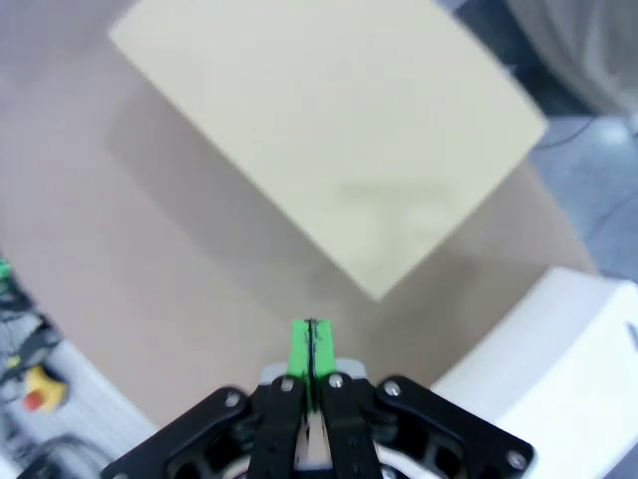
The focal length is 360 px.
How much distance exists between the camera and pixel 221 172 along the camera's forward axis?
38.2 cm

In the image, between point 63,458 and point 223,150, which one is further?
point 63,458

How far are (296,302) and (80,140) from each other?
0.343m

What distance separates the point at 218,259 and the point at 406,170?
23.6cm

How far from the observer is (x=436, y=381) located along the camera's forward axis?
41.8cm

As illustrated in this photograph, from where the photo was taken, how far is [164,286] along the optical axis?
0.403m

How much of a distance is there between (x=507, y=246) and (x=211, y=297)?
0.354 metres

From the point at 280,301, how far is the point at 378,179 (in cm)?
20.1

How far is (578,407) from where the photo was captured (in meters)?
0.328

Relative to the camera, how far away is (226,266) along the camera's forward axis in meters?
0.399

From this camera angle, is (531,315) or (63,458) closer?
(531,315)

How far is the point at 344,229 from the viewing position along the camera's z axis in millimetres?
268

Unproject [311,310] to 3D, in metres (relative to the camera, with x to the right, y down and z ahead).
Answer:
(-0.009, 0.072, 0.405)

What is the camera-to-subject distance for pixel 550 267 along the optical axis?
0.393 meters

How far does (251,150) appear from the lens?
0.261 meters

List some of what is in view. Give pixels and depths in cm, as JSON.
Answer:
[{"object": "box", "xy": [329, 141], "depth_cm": 25.8}]

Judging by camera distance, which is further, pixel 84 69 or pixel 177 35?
pixel 84 69

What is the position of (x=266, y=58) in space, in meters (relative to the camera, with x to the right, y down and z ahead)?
(-0.040, -0.144, 0.248)
